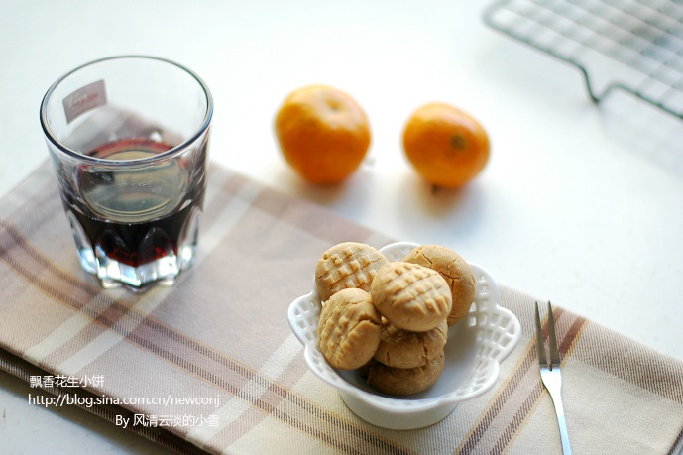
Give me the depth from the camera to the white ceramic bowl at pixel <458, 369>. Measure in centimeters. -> approximately 53 centimeters
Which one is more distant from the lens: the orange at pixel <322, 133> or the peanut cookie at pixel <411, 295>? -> the orange
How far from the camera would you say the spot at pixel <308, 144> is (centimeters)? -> approximately 64 centimeters
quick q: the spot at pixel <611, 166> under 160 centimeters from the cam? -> yes
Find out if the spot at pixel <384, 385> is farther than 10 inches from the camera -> yes
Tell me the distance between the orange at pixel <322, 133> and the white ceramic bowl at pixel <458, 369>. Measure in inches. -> approximately 7 inches
